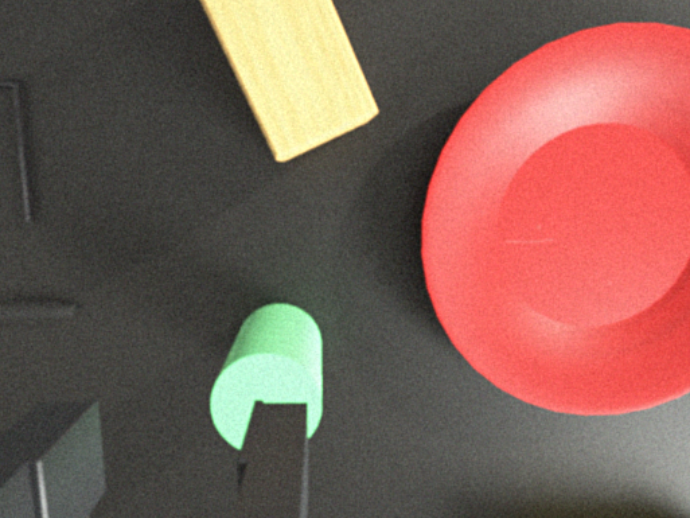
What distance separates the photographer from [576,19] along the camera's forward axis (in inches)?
7.53

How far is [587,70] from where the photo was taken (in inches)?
7.16

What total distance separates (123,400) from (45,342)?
0.040 m

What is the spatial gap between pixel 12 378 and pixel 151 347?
60 millimetres

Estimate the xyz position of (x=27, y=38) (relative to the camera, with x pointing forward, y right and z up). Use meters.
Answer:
(0.182, -0.117, 0.081)

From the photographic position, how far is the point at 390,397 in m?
0.217

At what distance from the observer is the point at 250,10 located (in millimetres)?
146

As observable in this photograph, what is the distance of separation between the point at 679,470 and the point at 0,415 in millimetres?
300

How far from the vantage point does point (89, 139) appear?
190 mm

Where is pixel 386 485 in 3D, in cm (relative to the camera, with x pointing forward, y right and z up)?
(22.4, 1.8, -10.1)

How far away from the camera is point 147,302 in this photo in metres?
0.203

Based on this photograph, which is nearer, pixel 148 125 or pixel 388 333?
pixel 148 125

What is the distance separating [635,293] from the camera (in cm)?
20.9

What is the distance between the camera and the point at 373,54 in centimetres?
19.0

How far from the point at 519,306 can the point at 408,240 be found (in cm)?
5.3
